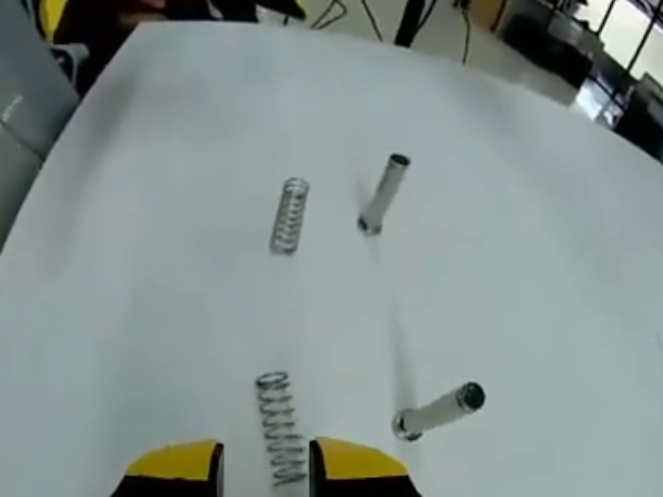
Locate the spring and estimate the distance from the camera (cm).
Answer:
(279, 425), 15.4 cm

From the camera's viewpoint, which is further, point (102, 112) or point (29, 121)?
point (102, 112)

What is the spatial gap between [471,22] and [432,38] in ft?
5.941

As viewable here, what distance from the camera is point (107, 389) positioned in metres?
0.140

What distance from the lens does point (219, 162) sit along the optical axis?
24.8 centimetres

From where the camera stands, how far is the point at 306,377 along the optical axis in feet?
0.566

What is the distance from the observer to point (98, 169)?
21.9 centimetres

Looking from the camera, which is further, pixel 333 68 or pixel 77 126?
pixel 333 68

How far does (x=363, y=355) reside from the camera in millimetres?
187

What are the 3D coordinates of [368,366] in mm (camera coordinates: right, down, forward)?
(20, 59, 184)

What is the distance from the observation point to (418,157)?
1.021ft

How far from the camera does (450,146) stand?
1.111 feet

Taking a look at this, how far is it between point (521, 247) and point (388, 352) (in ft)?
0.532

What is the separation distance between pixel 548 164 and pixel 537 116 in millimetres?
146

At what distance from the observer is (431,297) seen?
0.727 feet

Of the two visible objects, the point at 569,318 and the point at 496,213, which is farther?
the point at 496,213

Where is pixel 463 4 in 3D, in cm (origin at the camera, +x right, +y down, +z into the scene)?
(190.1, -318.9, 398.4)

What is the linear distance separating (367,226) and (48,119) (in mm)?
270
